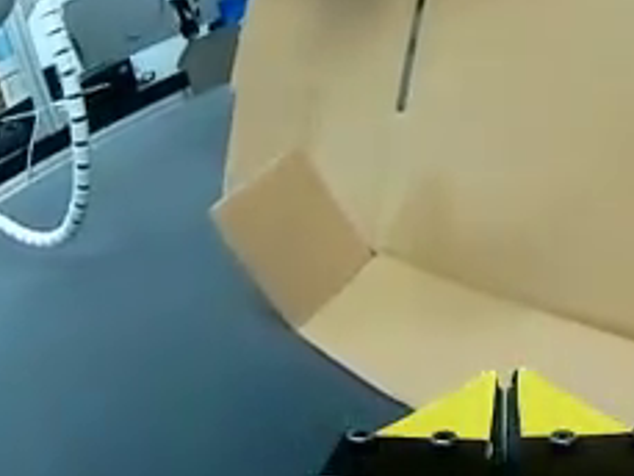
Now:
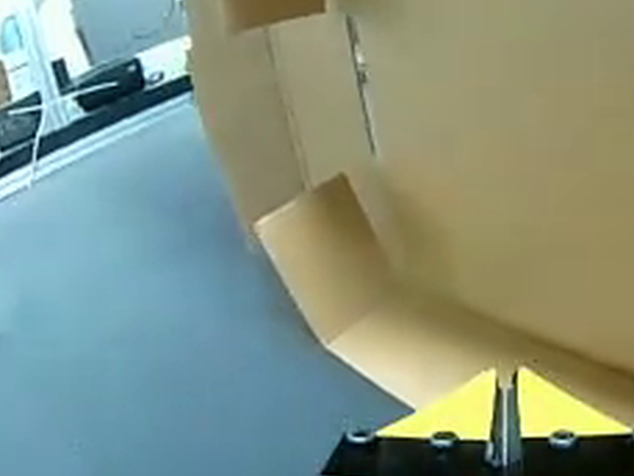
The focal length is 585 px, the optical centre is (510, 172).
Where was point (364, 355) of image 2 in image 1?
[339, 339]
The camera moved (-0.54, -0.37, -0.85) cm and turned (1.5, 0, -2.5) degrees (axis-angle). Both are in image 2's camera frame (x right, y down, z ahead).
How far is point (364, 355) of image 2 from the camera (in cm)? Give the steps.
Same point in image 1: (339, 339)
Lens distortion: too large to triangulate
Depth: about 16.3 cm
